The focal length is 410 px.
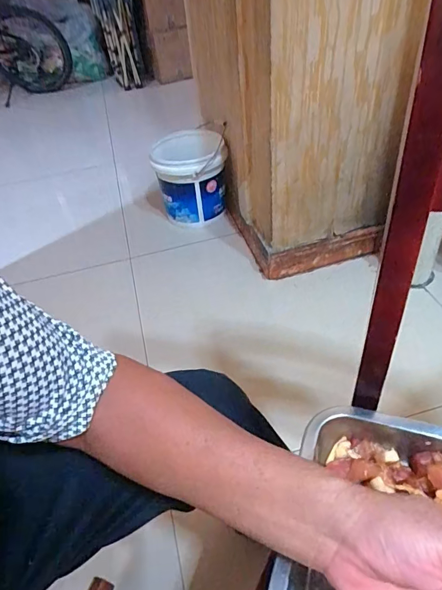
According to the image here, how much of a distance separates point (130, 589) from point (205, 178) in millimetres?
1103

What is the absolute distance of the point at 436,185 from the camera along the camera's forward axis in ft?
0.897

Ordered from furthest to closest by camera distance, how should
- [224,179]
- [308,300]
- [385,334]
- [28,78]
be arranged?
[28,78] → [224,179] → [308,300] → [385,334]

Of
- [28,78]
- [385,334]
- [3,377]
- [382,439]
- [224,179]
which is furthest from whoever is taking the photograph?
[28,78]

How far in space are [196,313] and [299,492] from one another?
101.1cm

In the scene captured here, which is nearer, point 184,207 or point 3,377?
point 3,377

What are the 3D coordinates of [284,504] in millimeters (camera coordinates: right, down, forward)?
(42, 139, 270)

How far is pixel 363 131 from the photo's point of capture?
1.071 m

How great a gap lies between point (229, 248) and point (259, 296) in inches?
8.33

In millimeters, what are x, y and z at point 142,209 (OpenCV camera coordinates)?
(-297, -325, 1542)

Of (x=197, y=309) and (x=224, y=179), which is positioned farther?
(x=224, y=179)

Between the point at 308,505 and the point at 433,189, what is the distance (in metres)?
0.226

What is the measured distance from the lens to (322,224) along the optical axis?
3.978 ft

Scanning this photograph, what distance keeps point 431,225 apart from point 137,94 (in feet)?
6.586

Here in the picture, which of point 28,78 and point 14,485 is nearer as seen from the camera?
point 14,485

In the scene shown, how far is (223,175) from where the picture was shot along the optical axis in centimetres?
141.6

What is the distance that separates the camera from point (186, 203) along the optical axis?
142.5 centimetres

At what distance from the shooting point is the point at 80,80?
91.75 inches

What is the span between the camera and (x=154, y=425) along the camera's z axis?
31.8 cm

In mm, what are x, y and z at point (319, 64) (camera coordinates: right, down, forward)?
(234, -548, 968)

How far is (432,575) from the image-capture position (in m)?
0.233

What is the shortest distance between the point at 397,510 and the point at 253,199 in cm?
109.3

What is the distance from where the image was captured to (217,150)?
132.4cm
